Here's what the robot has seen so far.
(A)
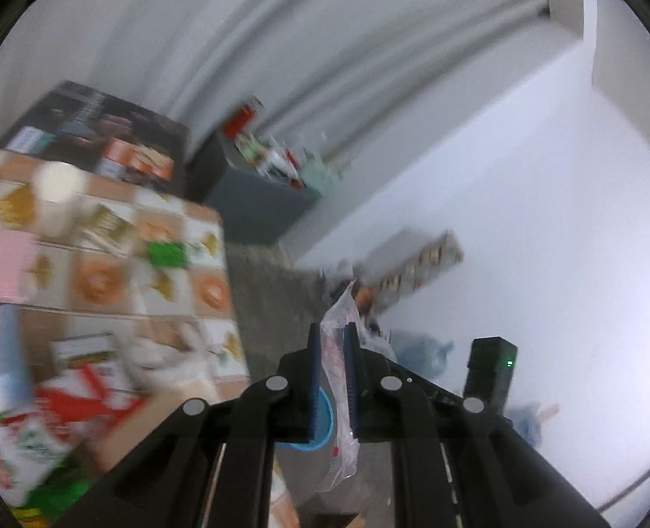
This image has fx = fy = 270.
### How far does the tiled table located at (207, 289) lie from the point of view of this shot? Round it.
The depth is 0.4 metres.

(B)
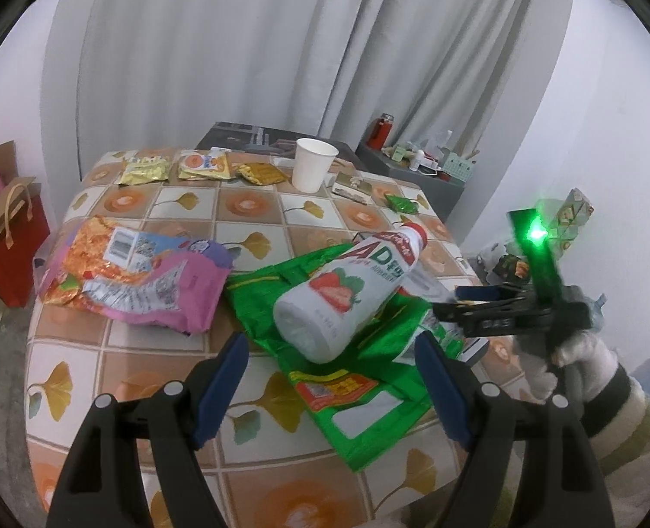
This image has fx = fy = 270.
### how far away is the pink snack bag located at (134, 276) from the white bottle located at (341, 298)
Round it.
Somewhere around 0.2 metres.

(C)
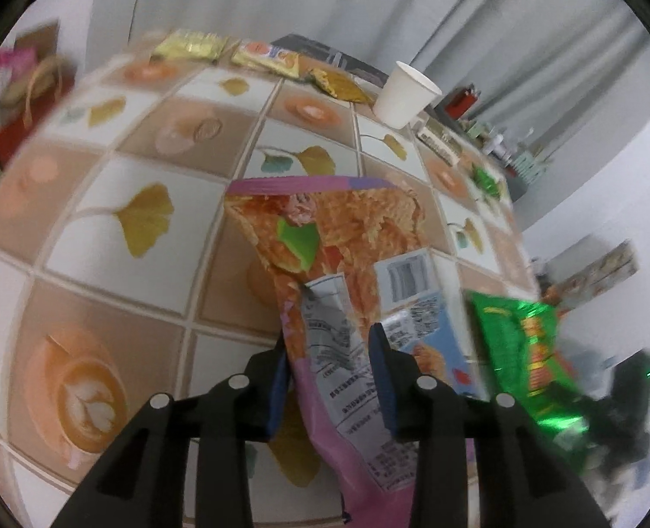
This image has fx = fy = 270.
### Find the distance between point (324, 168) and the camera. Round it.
Close to 0.2 metres.

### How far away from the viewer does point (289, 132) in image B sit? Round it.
Close to 0.9 metres.

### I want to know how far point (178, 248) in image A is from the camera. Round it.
Point (178, 248) in image A sits about 0.4 metres away.

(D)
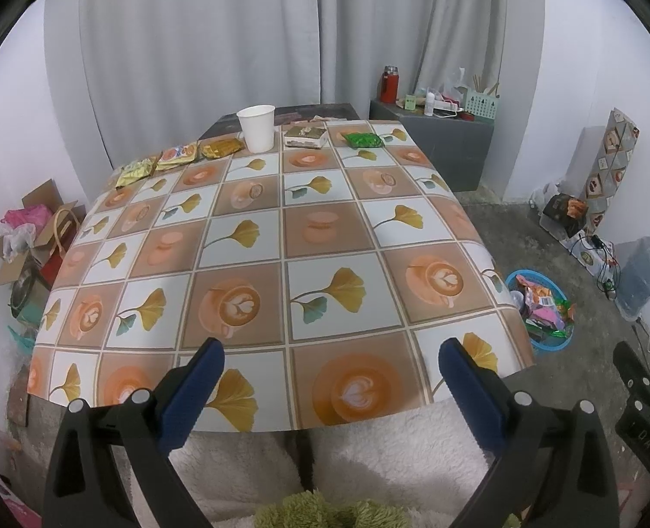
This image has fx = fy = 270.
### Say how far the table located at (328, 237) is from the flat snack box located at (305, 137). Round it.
Roughly 0.3 metres.

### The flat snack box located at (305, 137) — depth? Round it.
It's 0.4 metres away.

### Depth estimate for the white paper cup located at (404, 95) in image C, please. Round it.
About 0.3 metres.

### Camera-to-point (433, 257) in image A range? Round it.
Estimated at 1.4 metres.

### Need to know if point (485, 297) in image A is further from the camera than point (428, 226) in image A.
nope

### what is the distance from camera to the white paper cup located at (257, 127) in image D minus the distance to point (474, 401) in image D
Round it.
The white paper cup located at (257, 127) in image D is farther by 0.4 metres.

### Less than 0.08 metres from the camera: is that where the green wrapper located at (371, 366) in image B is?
nope

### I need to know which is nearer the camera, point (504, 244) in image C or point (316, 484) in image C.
Going with point (316, 484) in image C.

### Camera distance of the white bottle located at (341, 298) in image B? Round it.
Maybe 0.2 metres.

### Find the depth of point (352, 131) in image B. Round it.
Point (352, 131) in image B sits about 1.1 metres away.

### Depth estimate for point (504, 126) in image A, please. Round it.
Roughly 1.1 metres from the viewpoint.

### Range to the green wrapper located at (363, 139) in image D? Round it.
The depth is 0.4 metres.

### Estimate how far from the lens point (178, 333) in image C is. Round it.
0.1 metres, roughly.

